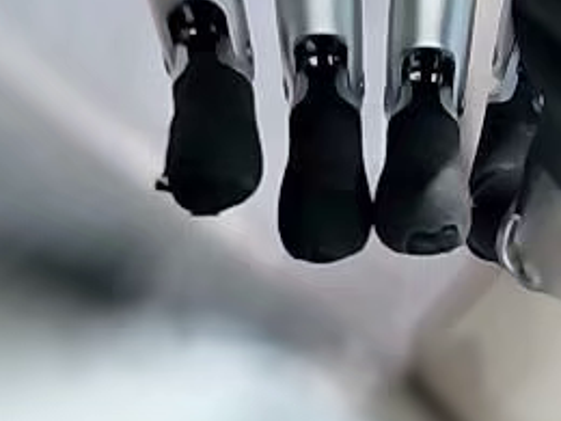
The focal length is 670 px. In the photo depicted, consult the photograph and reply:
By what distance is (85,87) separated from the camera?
172mm

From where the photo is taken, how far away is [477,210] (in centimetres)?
12.3

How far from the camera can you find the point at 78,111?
0.170 meters

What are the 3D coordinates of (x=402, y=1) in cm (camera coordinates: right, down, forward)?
(2.3, -3.9, 12.4)

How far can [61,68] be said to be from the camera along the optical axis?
0.174m

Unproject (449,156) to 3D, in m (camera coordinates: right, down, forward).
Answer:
(0.031, -0.010, 0.120)

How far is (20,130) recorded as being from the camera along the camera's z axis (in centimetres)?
16.6

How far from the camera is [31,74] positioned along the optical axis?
0.173m

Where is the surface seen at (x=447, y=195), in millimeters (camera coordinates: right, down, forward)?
(30, -3, 117)

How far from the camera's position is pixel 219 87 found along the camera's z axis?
0.427 feet

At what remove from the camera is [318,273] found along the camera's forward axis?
6.19 inches

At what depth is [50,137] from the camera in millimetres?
166
